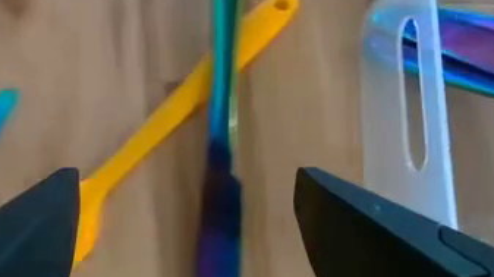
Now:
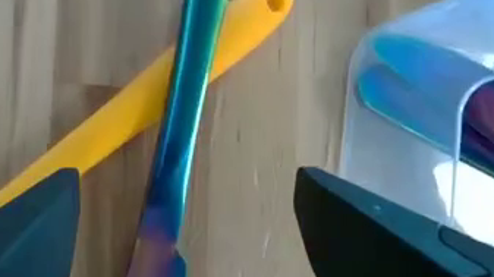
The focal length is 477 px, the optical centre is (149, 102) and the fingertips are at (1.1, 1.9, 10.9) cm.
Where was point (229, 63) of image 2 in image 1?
[253, 50]
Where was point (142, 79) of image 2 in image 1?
[195, 74]
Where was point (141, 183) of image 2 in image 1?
[205, 136]
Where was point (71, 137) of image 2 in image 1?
[156, 111]
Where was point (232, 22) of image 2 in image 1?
[251, 26]
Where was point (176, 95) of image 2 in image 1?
[218, 81]
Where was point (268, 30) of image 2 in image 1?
[282, 23]
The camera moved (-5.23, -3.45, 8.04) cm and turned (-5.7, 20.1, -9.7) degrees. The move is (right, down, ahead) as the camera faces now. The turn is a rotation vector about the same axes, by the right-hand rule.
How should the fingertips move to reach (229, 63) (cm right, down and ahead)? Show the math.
Match in image 1: (253, 50)
Lens distortion: small
With the camera's turn undone = (253, 50) rotated by (5.7, -20.1, 9.7) degrees = (96, 6)
Disparity in x = 96 - 229 = -133 px
Pixels from centre = 96 - 149 = -53 px
Depth = (focal length · move right - pixels from centre · move ahead) / disparity = (477 · (-5.23) - (-53) · 8.04) / (-133) = (-2494.71 - (-426.12)) / (-133) = -2068.59 / (-133) = 15.6 cm
Right of the camera = (x - centre x) · depth / focal length = (229 - 149) · 15.6 / 477 = 2.6 cm
Down from the camera = (y - centre y) · depth / focal length = (63 - 102) · 15.6 / 477 = -1.3 cm
From the fingertips = (right, down, depth) - fingertips = (2.6, -1.3, 15.6) - (1.1, 1.9, 10.9) = (1.5, -3.2, 4.7) cm
Between the fingers? no
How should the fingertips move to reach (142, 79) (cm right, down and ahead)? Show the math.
Match in image 1: (195, 74)
Lens distortion: small
With the camera's turn undone = (195, 74) rotated by (5.7, -20.1, 9.7) degrees = (34, 18)
Disparity in x = 34 - 142 = -108 px
Pixels from centre = 34 - 149 = -115 px
Depth = (focal length · move right - pixels from centre · move ahead) / disparity = (477 · (-5.23) - (-115) · 8.04) / (-108) = (-2494.71 - (-924.6)) / (-108) = -1570.11 / (-108) = 14.5 cm
Right of the camera = (x - centre x) · depth / focal length = (142 - 149) · 14.5 / 477 = -0.2 cm
Down from the camera = (y - centre y) · depth / focal length = (79 - 102) · 14.5 / 477 = -0.7 cm
From the fingertips = (right, down, depth) - fingertips = (-0.2, -0.7, 14.5) - (1.1, 1.9, 10.9) = (-1.3, -2.6, 3.6) cm
Between the fingers? no
